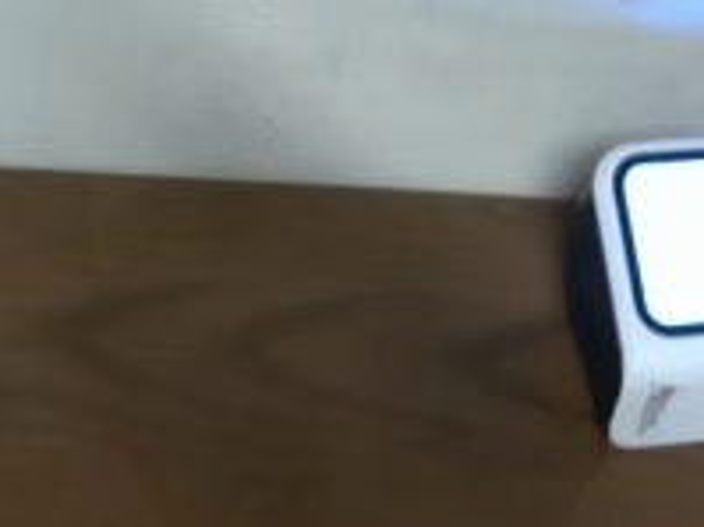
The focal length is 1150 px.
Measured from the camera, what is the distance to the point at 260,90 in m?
0.57

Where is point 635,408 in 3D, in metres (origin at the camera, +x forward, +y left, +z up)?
(0.509, -0.123, -0.064)

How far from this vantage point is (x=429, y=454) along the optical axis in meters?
0.53

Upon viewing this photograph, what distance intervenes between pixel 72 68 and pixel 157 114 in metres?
0.05

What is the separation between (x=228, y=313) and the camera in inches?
22.41

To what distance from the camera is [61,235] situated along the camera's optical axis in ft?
1.93

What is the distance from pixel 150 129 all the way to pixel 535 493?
266 mm

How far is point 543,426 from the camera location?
546 mm

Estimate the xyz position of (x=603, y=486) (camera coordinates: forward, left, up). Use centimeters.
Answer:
(52.9, -11.4, -10.3)

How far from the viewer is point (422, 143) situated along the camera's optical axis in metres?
0.60

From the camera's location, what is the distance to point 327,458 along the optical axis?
52.5 centimetres

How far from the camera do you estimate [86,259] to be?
1.906ft

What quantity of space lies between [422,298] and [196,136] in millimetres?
143

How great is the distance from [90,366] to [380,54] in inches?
7.93

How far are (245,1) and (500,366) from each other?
0.689 feet

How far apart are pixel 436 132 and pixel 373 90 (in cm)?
4.4

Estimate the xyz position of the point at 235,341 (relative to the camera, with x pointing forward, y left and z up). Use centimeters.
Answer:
(55.9, 5.8, -3.8)

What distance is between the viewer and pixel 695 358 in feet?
1.61
